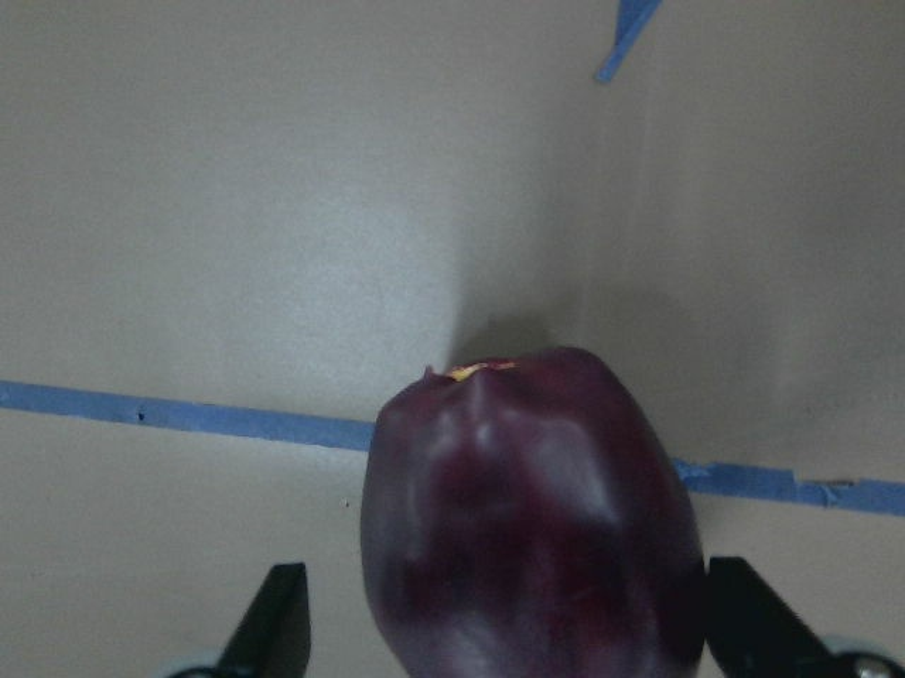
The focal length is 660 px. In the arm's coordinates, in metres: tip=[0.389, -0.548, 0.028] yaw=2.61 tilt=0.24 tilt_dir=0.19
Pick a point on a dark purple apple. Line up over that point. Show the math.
Dark purple apple: pixel (532, 544)
Spot straight below the gripper: (516, 505)
Gap right in the picture ~ 0.009 m
Gap up in the picture ~ 0.028 m, ignoring height (the point only appears below the landing spot because of the viewpoint)
Picture right, in the arm's axes = (cos(yaw), sin(yaw)) = (cos(2.61), sin(2.61)) = (-0.862, 0.507)
Picture up, in the arm's axes = (-sin(yaw), cos(yaw)) = (-0.507, -0.862)
Move = gap right * picture right + gap up * picture up = 0.009 * (-0.862, 0.507) + 0.028 * (-0.507, -0.862) = (-0.022, -0.020) m
New position = tip + move = (0.389, -0.548) + (-0.022, -0.020) = (0.367, -0.568) m
Distance to move = sqrt((-0.022)**2 + (-0.020)**2) = 0.030 m
Lined up to begin with (within 0.02 m)? 0.030 >= 0.02, so no
